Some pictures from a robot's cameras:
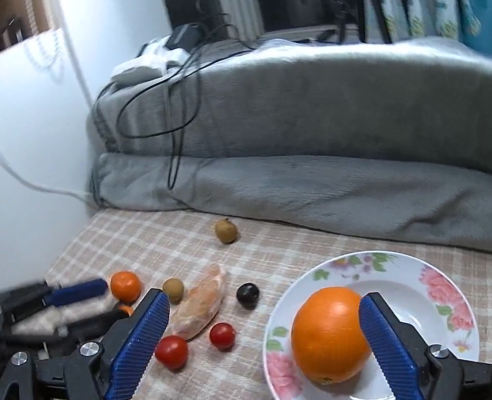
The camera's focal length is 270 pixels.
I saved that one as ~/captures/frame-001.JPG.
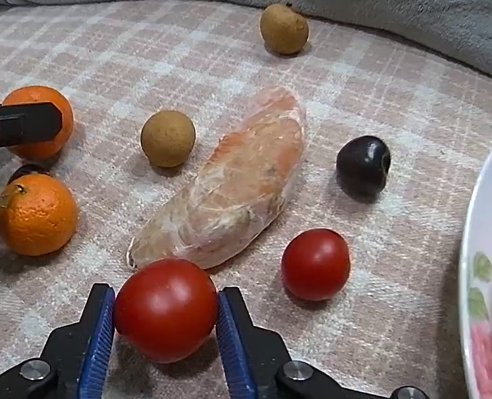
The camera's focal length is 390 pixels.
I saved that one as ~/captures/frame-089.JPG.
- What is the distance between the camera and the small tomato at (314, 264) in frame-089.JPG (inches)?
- Seen from the camera, the small tomato at (314, 264) in frame-089.JPG lies at a depth of 5.0 inches.
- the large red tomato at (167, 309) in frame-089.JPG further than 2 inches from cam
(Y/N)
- Y
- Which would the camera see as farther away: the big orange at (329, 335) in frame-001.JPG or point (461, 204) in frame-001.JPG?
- Ranking the big orange at (329, 335) in frame-001.JPG and point (461, 204) in frame-001.JPG by depth, the farther comes out as point (461, 204) in frame-001.JPG.
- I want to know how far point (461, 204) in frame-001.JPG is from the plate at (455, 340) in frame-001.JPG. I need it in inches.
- The real-world distance between point (461, 204) in frame-001.JPG and the plate at (455, 340) in frame-001.JPG is approximately 5.9 inches.
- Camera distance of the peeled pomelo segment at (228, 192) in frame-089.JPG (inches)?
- The distance from the camera to the peeled pomelo segment at (228, 192) in frame-089.JPG is 5.4 inches.
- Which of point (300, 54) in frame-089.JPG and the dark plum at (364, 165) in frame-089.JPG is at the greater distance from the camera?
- Of point (300, 54) in frame-089.JPG and the dark plum at (364, 165) in frame-089.JPG, the one sitting further away is point (300, 54) in frame-089.JPG.
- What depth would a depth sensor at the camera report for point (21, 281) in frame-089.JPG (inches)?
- The camera sees point (21, 281) in frame-089.JPG at a depth of 5.7 inches.
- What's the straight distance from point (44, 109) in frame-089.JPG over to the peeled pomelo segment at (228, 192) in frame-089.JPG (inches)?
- The direct distance between point (44, 109) in frame-089.JPG and the peeled pomelo segment at (228, 192) in frame-089.JPG works out to 3.7 inches.
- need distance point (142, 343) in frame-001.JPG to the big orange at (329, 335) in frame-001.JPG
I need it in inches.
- As the crow flies, point (142, 343) in frame-001.JPG to the big orange at (329, 335) in frame-001.JPG is 4.8 inches.
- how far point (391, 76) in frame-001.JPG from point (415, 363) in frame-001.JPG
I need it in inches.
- Between point (391, 76) in frame-001.JPG and point (415, 363) in frame-001.JPG, the distance is 10.4 inches.
